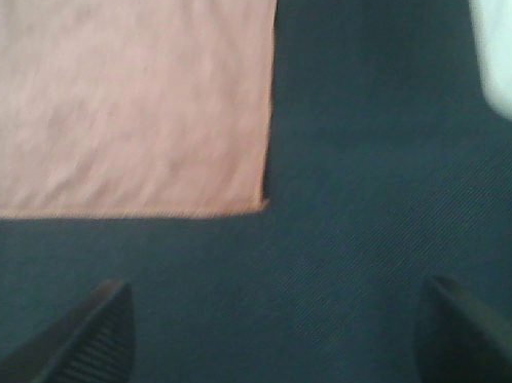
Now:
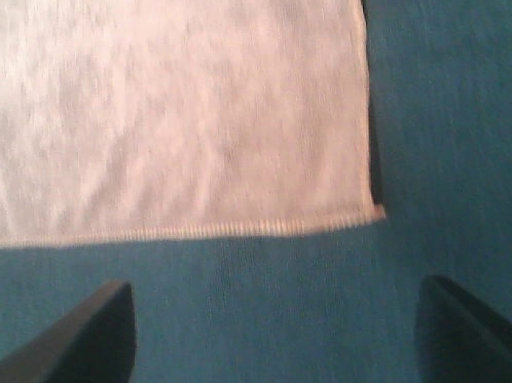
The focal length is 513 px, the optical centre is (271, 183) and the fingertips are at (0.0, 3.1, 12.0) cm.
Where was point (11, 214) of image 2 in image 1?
out of view
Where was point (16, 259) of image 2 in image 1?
out of view
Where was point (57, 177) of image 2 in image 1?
[29, 171]
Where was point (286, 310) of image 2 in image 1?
[192, 265]
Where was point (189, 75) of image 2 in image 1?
[155, 120]
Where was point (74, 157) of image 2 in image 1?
[49, 160]
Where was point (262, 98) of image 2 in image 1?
[202, 138]
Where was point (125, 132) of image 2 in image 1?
[97, 148]
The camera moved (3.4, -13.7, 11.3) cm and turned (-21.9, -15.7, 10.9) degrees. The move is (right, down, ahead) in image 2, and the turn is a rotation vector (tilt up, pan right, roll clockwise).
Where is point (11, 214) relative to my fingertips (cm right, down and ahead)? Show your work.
Match in image 1: out of view, so can't triangulate
Depth: about 31.2 cm
Right of the camera: about -15.6 cm
Down from the camera: about 1.8 cm
From the fingertips = (right, down, depth) - fingertips = (-15.6, 1.8, 31.2) - (0.0, 3.1, 12.0) = (-15.6, -1.3, 19.2) cm
Between the fingers? no
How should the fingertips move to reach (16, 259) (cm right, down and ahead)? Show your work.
Match in image 1: out of view, so can't triangulate
Depth: about 31.0 cm
Right of the camera: about -15.2 cm
Down from the camera: about 4.5 cm
From the fingertips = (right, down, depth) - fingertips = (-15.2, 4.5, 31.0) - (0.0, 3.1, 12.0) = (-15.2, 1.4, 19.0) cm
Between the fingers? no
